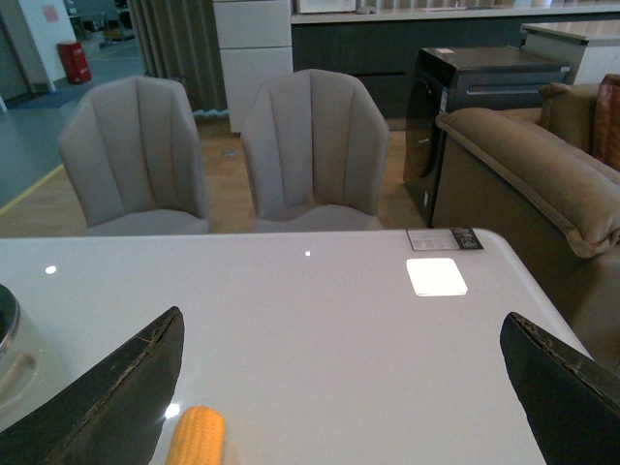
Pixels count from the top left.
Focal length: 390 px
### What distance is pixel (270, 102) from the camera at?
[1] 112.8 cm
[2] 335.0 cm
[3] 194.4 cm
[1]

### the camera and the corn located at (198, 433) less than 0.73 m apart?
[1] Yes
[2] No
[1]

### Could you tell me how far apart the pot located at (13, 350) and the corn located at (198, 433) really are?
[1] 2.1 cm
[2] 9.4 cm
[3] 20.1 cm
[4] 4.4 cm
[3]

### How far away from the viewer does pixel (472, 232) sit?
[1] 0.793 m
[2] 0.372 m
[1]

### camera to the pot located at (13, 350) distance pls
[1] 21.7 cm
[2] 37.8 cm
[2]

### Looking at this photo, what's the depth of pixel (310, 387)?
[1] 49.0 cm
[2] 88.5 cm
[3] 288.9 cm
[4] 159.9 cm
[1]

